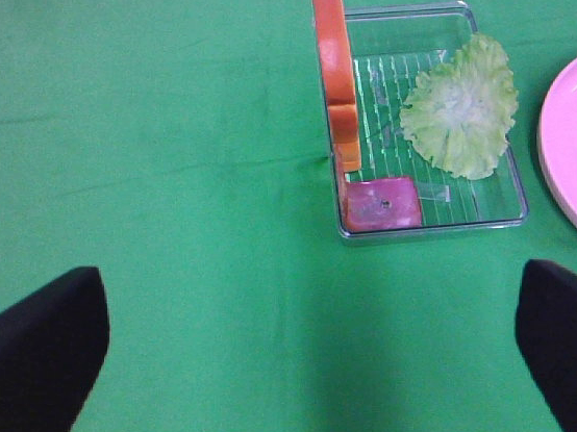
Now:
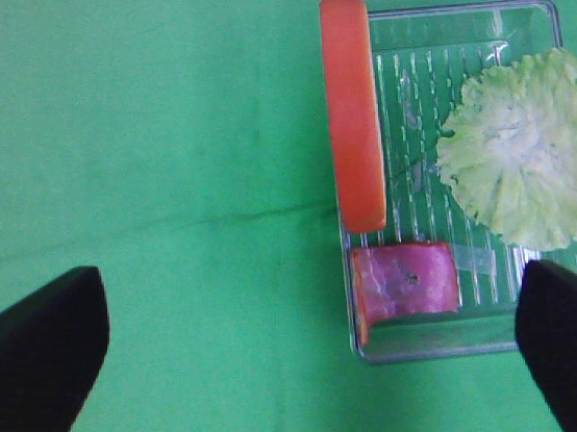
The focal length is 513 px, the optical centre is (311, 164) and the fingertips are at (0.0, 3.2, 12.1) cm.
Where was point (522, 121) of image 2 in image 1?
[460, 94]
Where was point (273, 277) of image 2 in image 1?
[277, 203]
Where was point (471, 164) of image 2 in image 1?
[426, 126]
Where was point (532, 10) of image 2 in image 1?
[457, 18]
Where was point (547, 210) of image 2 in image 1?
[481, 147]
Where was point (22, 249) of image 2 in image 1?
[85, 186]
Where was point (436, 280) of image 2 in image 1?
[404, 203]
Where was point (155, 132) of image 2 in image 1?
[191, 107]
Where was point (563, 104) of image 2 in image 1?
[482, 68]
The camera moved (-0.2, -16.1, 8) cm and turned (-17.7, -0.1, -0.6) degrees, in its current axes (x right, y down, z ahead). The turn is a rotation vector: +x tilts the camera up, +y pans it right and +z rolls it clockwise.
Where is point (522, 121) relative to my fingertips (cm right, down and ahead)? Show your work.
Same point in image 1: (460, 94)
Lens distortion: small
Corrected for the turn = (460, 94) rotated by (17.7, 0.1, 0.6) degrees = (477, -79)
Parallax in y = -79 - 121 = -200 px
Pixels from centre = -79 - 164 = -243 px
Depth = (focal length * move down - pixels from centre * move ahead) / parallax = (513 * (-16.1) - (-243) * 8) / (-200) = (-8259.3 - (-1944)) / (-200) = -6315.3 / (-200) = 31.6 cm
Right of the camera = (x - centre x) * depth / focal length = (522 - 311) * 31.6 / 513 = 13.0 cm
Down from the camera = (y - centre y) * depth / focal length = (121 - 164) * 31.6 / 513 = -2.6 cm
Offset = (right, down, depth) - fingertips = (13.0, -2.6, 31.6) - (0.0, 3.2, 12.1) = (13.0, -5.8, 19.5) cm
Between the fingers? no
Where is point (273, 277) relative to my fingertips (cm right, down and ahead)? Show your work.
Same point in image 1: (277, 203)
Lens distortion: small
Corrected for the turn = (277, 203) rotated by (17.7, 0.1, 0.6) degrees = (278, 42)
Parallax in y = 42 - 277 = -235 px
Pixels from centre = 42 - 164 = -122 px
Depth = (focal length * move down - pixels from centre * move ahead) / parallax = (513 * (-16.1) - (-122) * 8) / (-235) = (-8259.3 - (-976)) / (-235) = -7283.3 / (-235) = 31.0 cm
Right of the camera = (x - centre x) * depth / focal length = (273 - 311) * 31.0 / 513 = -2.3 cm
Down from the camera = (y - centre y) * depth / focal length = (277 - 164) * 31.0 / 513 = 6.8 cm
Offset = (right, down, depth) - fingertips = (-2.3, 6.8, 31.0) - (0.0, 3.2, 12.1) = (-2.3, 3.6, 18.9) cm
Between the fingers? no
